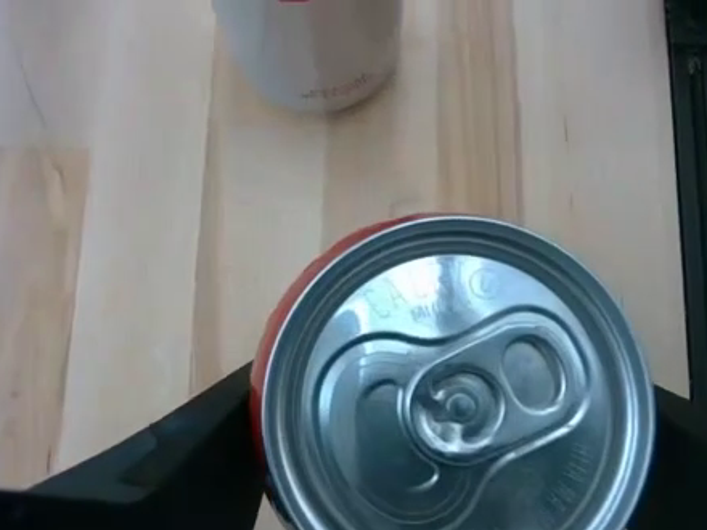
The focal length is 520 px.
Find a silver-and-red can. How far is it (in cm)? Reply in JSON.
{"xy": [453, 387], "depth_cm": 8.2}
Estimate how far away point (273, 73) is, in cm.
17.1
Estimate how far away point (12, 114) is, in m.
0.198
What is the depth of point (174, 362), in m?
0.190
